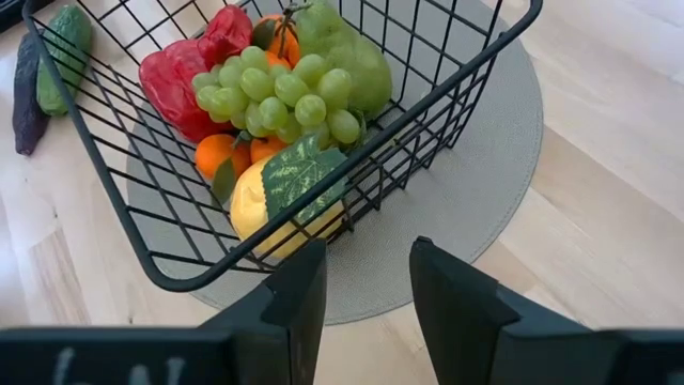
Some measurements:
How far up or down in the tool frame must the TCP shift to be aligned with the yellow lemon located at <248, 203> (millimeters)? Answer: down 23 millimeters
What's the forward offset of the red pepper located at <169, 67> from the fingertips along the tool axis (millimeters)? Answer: 193 millimeters
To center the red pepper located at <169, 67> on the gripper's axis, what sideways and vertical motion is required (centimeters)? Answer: left 14.7 centimeters, up 5.1 centimeters
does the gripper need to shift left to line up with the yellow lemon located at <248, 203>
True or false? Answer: true
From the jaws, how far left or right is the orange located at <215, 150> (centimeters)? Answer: left 10.6 centimeters
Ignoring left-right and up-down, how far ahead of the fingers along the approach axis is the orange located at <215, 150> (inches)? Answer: 6.3 inches
